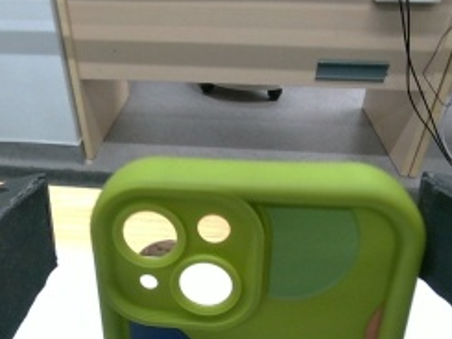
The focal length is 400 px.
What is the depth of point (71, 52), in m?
1.298
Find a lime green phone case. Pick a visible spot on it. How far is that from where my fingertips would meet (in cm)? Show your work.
Where the fingertips would meet: at (227, 195), depth ≈ 11.2 cm
Lime green phone case: at (259, 253), depth ≈ 9.3 cm
Ahead = object depth − fingertip depth = 9.3 − 11.2 = -1.9 cm
Right of the fingertips ≈ 0.6 cm
Down from the fingertips ≈ 1.2 cm
Straight-line distance = √(ahead² + right² + down²) = √((-1.9)² + 0.6² + 1.2²) = 2.3 cm
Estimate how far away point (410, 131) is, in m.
1.380
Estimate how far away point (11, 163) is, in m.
1.513
